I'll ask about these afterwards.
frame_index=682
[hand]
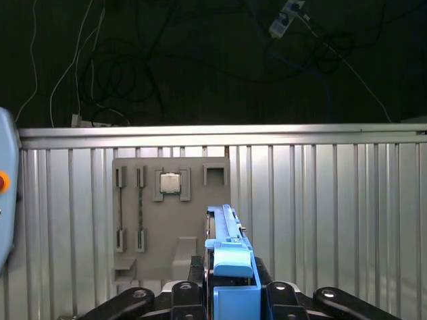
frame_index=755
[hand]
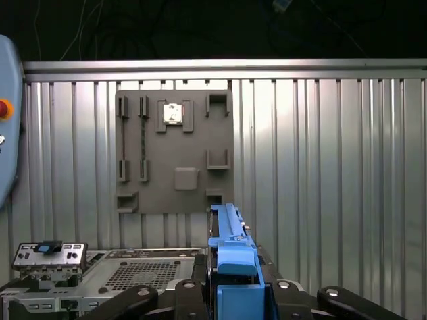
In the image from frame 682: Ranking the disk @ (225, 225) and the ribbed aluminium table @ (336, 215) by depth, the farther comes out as the ribbed aluminium table.
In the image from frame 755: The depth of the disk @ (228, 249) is 0.13 m.
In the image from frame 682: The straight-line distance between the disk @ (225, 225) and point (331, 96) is 1.32 m.
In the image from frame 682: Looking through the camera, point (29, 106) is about 1.28 m away.
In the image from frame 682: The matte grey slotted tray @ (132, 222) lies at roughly 0.46 m from the camera.
